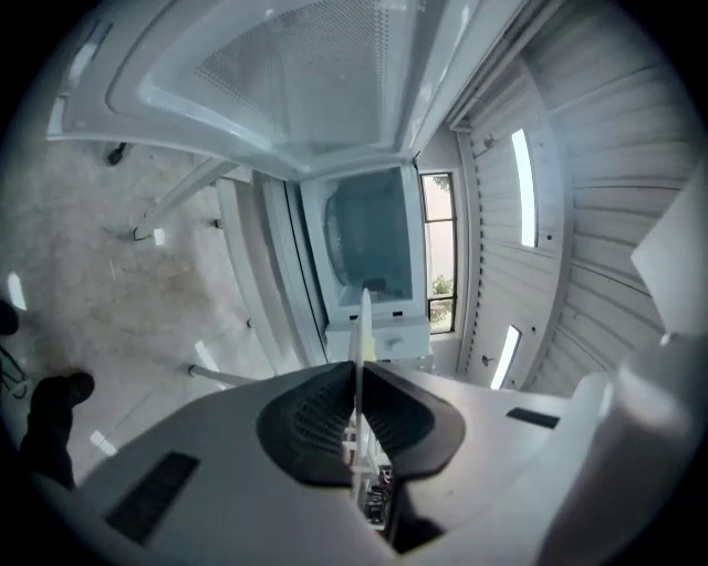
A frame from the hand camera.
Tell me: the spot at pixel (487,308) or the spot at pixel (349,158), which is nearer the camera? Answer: The spot at pixel (349,158)
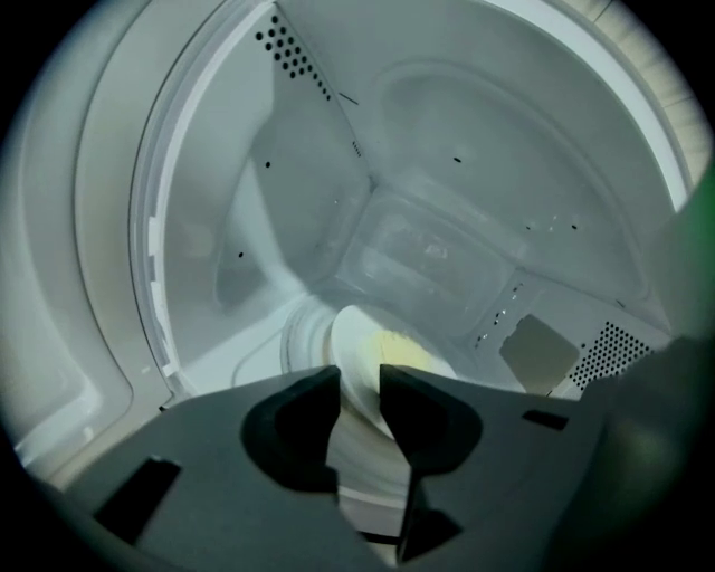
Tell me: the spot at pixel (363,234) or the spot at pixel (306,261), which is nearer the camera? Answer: The spot at pixel (306,261)
